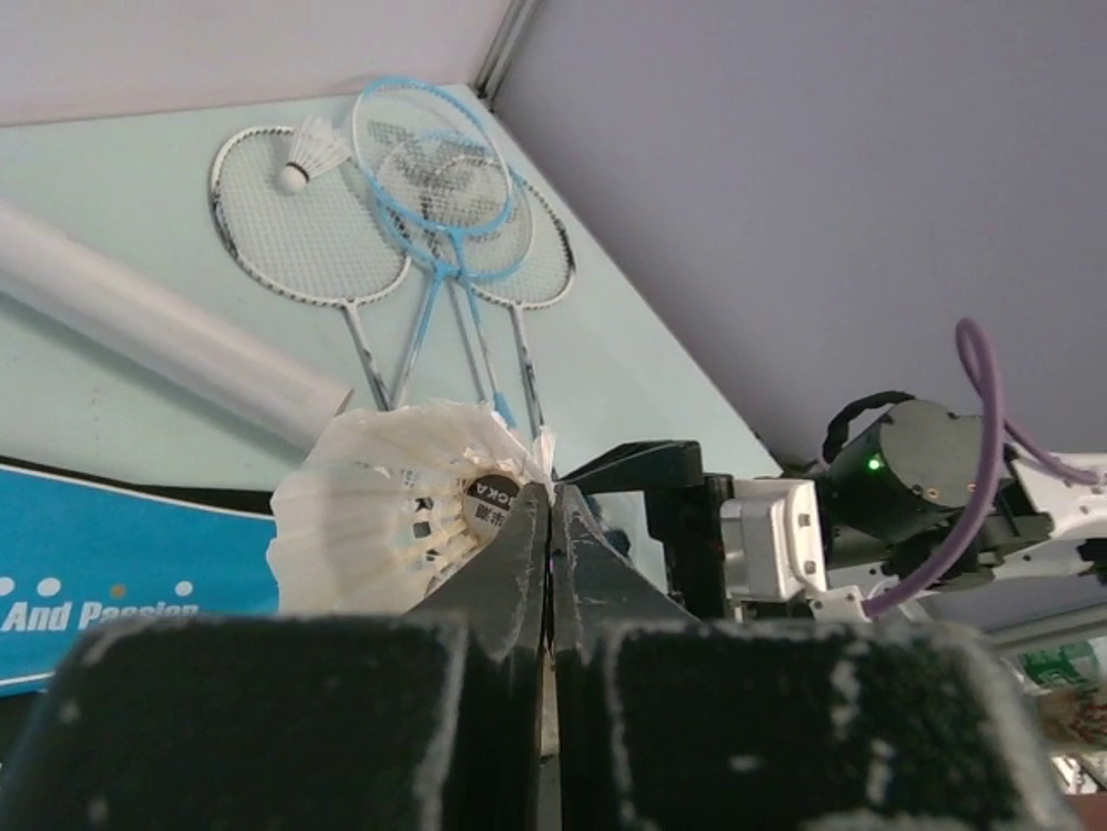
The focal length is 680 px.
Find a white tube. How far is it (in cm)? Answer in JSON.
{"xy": [66, 281], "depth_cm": 50.2}
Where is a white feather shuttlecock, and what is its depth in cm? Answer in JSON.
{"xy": [402, 494], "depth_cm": 16.7}
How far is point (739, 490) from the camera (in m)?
0.33
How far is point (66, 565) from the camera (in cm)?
44.4
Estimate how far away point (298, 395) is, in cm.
54.2
